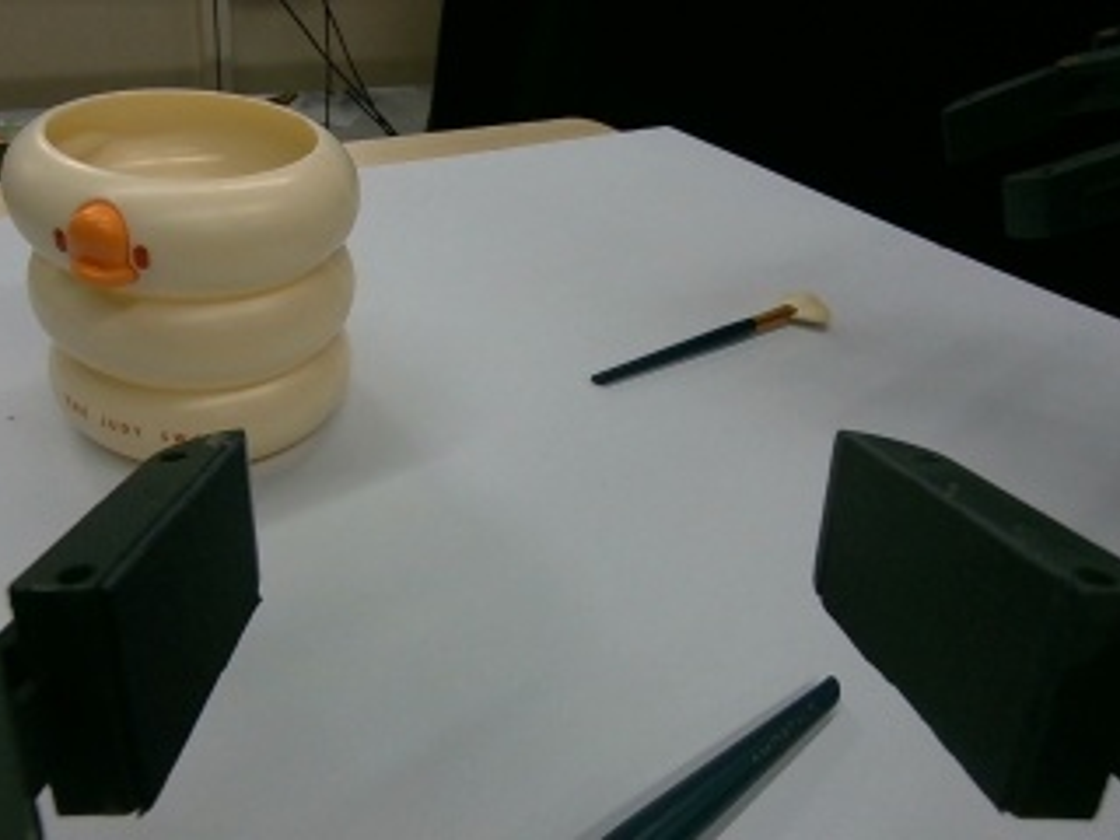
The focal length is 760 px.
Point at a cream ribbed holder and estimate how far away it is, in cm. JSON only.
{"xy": [180, 190], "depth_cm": 19.7}
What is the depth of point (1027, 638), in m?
0.069
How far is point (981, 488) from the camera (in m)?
0.083
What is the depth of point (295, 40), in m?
1.636
